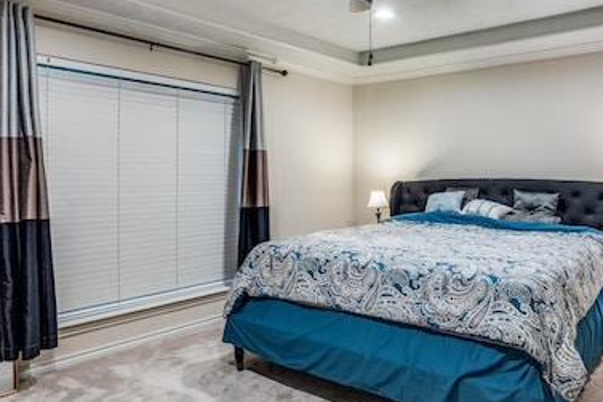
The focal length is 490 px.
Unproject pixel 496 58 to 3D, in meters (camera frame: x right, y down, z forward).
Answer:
(1.87, -1.36, 4.46)

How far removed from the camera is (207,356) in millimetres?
3659

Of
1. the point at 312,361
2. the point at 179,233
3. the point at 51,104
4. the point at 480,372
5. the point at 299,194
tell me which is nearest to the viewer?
the point at 480,372

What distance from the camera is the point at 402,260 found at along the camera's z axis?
2626mm

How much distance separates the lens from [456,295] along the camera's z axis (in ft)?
7.56

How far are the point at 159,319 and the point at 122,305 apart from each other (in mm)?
348

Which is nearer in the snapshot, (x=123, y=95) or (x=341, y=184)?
(x=123, y=95)

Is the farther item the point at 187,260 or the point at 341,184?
the point at 341,184

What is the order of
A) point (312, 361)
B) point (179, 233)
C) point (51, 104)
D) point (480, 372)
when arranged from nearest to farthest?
point (480, 372), point (312, 361), point (51, 104), point (179, 233)

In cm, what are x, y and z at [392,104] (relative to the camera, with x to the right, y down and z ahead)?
(104, -108, 539)

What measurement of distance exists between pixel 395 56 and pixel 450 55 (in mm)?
595

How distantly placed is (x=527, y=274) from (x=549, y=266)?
0.83 feet

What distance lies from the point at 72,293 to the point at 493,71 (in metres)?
4.06

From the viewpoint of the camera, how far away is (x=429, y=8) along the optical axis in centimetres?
370

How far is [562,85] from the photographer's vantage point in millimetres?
4136

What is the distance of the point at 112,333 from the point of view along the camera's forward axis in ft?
12.7

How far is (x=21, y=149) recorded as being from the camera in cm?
320

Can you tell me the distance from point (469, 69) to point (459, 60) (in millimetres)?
188

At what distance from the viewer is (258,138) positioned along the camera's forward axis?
4.44 metres

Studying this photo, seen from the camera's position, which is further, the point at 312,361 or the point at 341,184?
the point at 341,184

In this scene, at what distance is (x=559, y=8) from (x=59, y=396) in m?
4.33

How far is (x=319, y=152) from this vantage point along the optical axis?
5.35 metres

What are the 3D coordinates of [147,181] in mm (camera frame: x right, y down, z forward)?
(-1187, -159, 4010)
